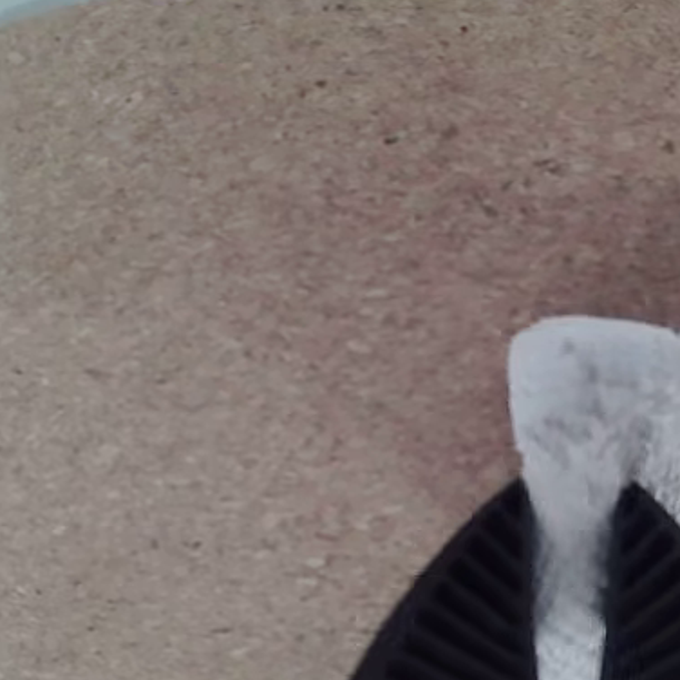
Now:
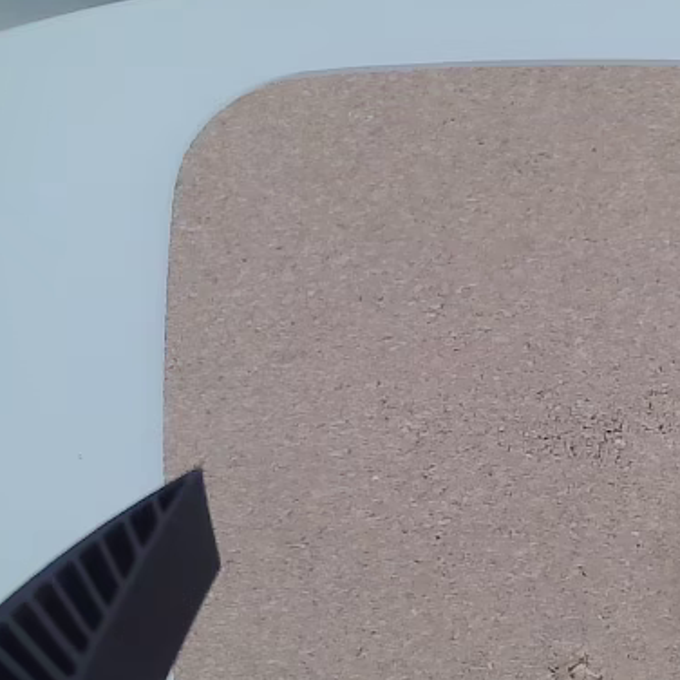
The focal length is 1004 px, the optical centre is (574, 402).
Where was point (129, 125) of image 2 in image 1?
out of view
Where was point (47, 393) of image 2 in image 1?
out of view
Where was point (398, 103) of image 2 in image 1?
[197, 54]
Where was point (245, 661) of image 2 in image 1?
out of view
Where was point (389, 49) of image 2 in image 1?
out of view
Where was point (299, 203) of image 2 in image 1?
[9, 320]
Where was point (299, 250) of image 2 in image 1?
[21, 431]
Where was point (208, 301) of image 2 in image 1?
out of view
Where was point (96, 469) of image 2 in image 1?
out of view
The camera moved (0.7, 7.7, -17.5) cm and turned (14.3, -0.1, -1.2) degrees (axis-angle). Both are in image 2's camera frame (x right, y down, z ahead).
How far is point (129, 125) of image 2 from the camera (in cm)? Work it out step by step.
Same point in image 1: out of view, so can't triangulate
Depth ≈ 29.2 cm
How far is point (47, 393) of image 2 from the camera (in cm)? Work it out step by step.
Same point in image 1: out of view, so can't triangulate
Depth ≈ 27.6 cm
